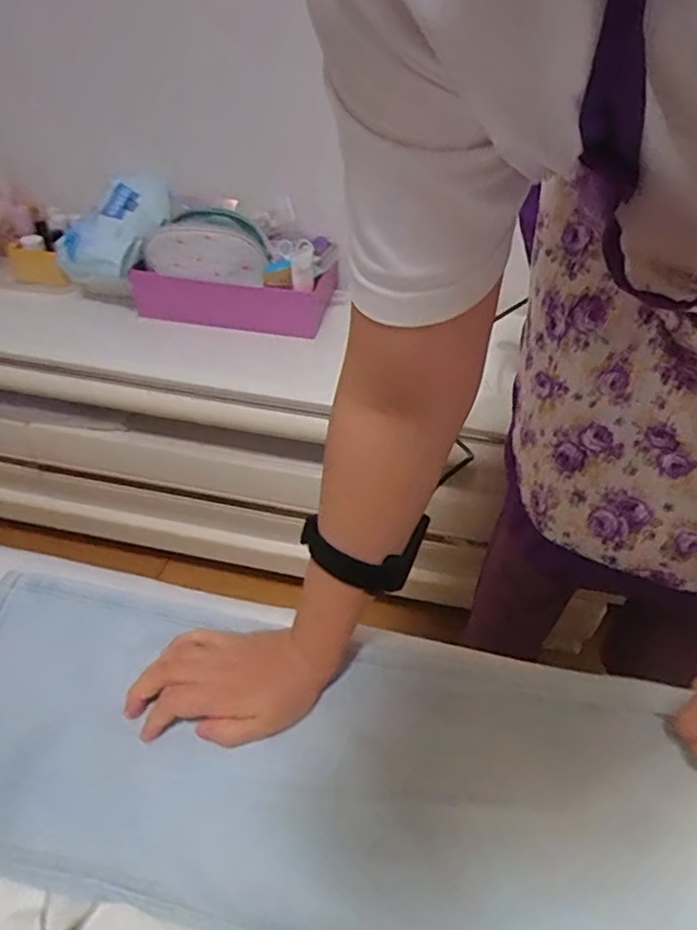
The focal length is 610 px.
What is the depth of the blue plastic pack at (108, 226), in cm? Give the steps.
Endpoints: (150, 180), (75, 282)
Physical size ≈ 19.6 cm
Size in the image = sqrt((150 - 75)^2 + (282 - 180)^2) = 127 px
Distance = focal length * physical size / size in the image = 610 * 19.6 / 127 = 94.1 cm
